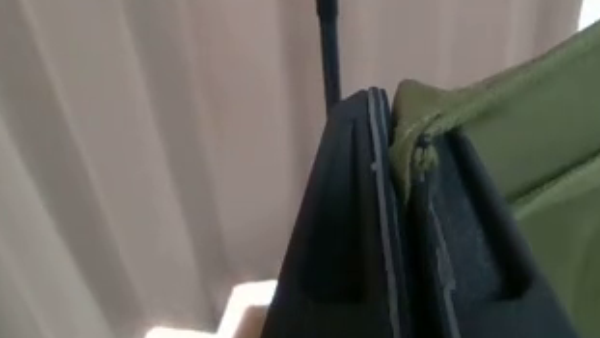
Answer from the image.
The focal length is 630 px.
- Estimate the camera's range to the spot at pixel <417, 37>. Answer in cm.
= 115.1
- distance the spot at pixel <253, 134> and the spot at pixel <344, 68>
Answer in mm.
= 196
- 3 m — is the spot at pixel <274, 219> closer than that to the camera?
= Yep.
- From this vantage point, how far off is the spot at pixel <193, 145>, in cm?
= 102.5
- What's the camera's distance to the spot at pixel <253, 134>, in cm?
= 107.4
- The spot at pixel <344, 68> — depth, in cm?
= 109.3
